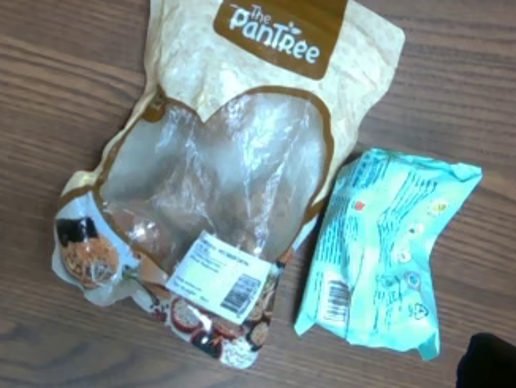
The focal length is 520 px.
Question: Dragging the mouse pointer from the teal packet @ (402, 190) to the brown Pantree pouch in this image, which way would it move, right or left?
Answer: Left

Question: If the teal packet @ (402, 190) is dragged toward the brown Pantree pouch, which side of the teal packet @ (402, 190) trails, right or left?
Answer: Right

